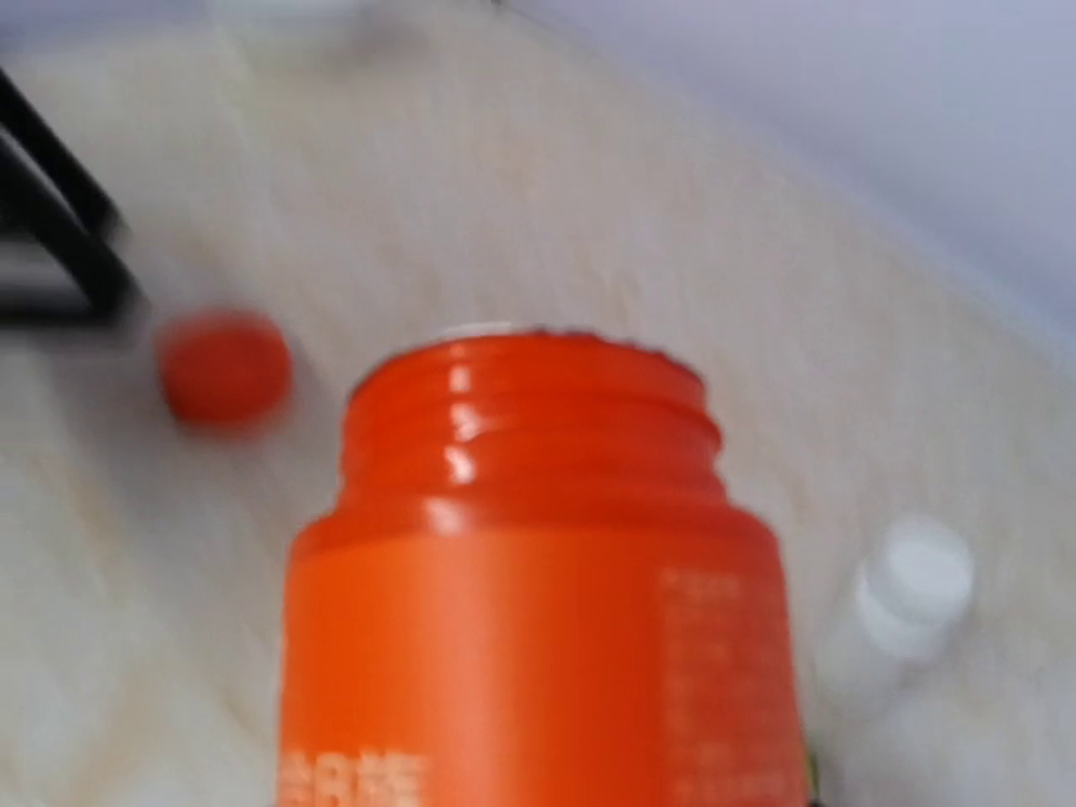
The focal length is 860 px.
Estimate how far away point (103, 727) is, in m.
0.23
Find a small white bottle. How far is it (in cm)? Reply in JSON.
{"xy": [905, 604], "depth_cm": 23.4}
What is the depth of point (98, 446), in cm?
30.5
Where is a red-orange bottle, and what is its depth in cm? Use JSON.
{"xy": [535, 617], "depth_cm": 6.1}
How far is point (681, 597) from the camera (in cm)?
6.4
